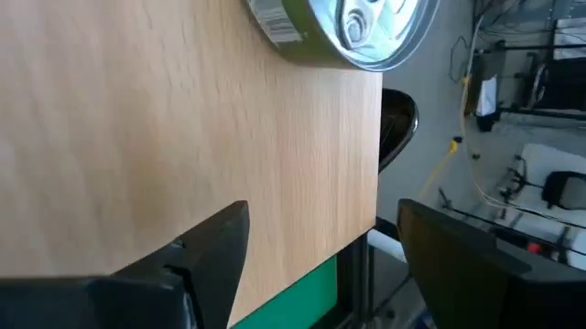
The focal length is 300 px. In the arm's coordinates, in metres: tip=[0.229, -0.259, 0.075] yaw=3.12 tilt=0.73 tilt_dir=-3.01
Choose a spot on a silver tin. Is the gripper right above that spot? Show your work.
Silver tin: at (366, 23)
Where the gripper would land: (262, 189)
Gap right in the image ≈ 0.024 m
Gap up in the image ≈ 0.069 m
Image right, in the arm's axes = (cos(yaw), sin(yaw)) = (cos(3.12), sin(3.12)) = (-1.000, 0.022)
Image up, in the arm's axes = (-sin(yaw), cos(yaw)) = (-0.022, -1.000)
Move = gap right × image right + gap up × image up = 0.024 × (-1.000, 0.022) + 0.069 × (-0.022, -1.000) = (-0.026, -0.068) m
New position = tip + move = (0.229, -0.259) + (-0.026, -0.068) = (0.203, -0.327) m
Distance to move = √((-0.026)² + (-0.068)²) = 0.073 m
Lined up (within 0.02 m)? 0.073 ≥ 0.02, so no
